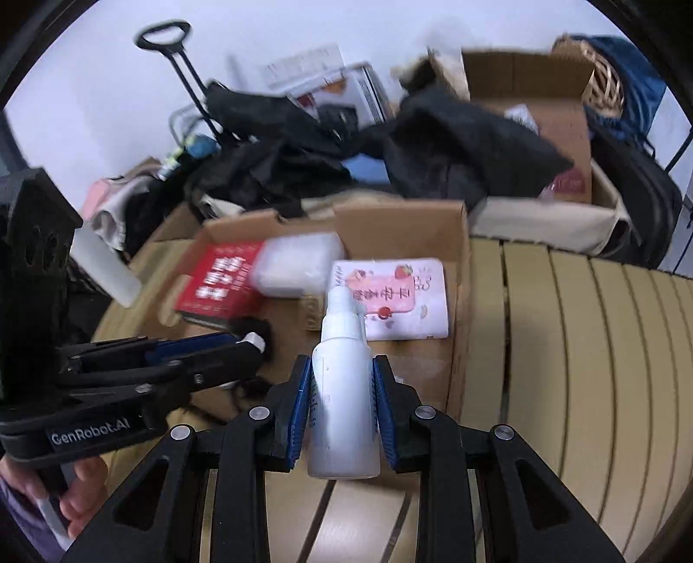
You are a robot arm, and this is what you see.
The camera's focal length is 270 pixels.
Input: Which is nearer in depth, the spot at pixel column 398, row 101 or the white spray bottle located at column 342, row 390? Return JSON.
Output: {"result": "white spray bottle located at column 342, row 390"}
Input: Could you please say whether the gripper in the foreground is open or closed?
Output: Partly open, around an object
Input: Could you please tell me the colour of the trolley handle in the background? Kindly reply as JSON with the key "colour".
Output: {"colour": "black"}
Input: The box located at column 399, row 225 — depth (inches)? Return JSON.
Output: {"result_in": 9.0}
Input: Depth estimate for the spot at pixel column 439, row 386, please. In inches, please. Return JSON.
Output: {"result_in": 7.1}
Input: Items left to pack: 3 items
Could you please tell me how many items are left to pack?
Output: There are 3 items left to pack.
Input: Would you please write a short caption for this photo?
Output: Gripper with a bottle above a cardboard box
